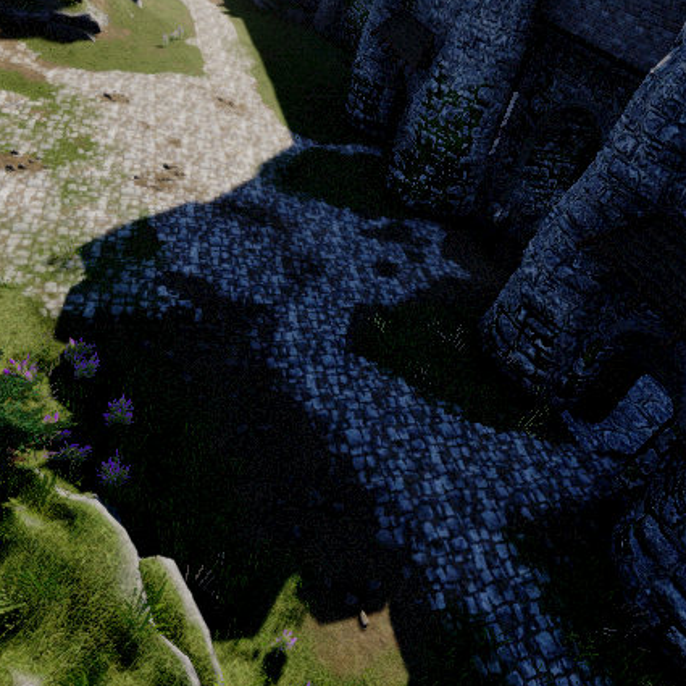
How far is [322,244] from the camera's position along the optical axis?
1983 cm

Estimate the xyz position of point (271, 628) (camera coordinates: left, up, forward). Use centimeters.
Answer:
(128, -530, 966)

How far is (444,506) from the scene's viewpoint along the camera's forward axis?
12.3m

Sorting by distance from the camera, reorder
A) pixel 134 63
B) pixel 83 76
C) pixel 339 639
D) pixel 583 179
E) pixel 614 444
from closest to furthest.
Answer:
pixel 339 639, pixel 583 179, pixel 614 444, pixel 83 76, pixel 134 63

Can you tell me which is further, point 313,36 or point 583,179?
point 313,36

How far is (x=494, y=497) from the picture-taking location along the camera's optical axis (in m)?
12.8

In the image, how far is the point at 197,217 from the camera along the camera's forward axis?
18.7 metres

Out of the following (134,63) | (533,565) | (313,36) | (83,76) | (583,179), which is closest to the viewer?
(533,565)

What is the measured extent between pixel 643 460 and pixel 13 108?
25.6 metres

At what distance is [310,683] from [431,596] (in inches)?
117

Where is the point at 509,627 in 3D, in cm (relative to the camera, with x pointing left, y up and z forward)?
(-350, -594, 1051)

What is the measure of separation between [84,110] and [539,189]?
2034cm

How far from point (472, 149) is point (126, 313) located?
15962mm

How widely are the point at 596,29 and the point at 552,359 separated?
11927mm

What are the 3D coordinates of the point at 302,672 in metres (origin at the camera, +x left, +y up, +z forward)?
(0.68, -5.86, 9.22)

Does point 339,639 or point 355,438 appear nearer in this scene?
point 339,639

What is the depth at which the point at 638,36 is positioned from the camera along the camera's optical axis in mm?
15914

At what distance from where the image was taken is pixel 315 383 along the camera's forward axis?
47.1 ft

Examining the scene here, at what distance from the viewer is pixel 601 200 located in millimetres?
13168

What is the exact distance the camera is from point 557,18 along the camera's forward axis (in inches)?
761

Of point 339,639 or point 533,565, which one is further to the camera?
point 533,565

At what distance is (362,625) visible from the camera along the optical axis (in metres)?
9.97

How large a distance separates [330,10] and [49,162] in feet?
113
